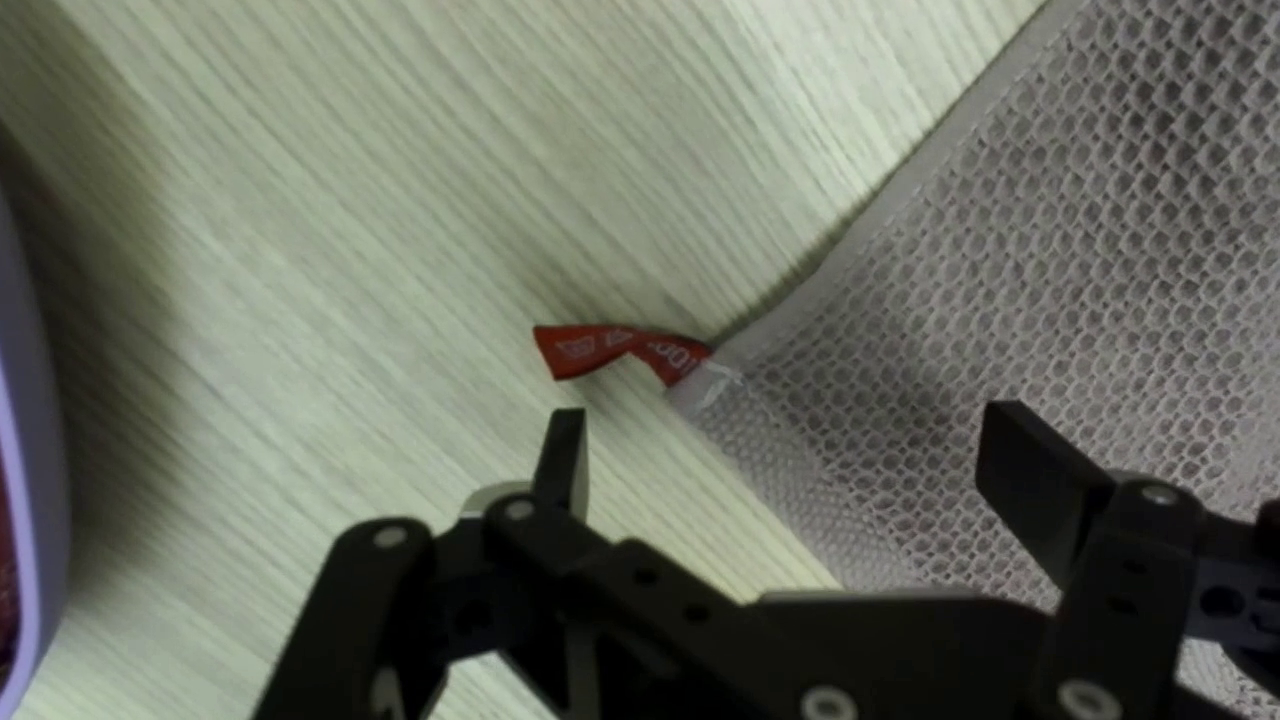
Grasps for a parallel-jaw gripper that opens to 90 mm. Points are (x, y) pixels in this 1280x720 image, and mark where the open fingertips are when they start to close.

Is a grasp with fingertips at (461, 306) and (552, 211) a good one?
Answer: No

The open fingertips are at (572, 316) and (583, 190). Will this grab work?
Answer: No

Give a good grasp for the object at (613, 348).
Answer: [[588, 405], [600, 274]]

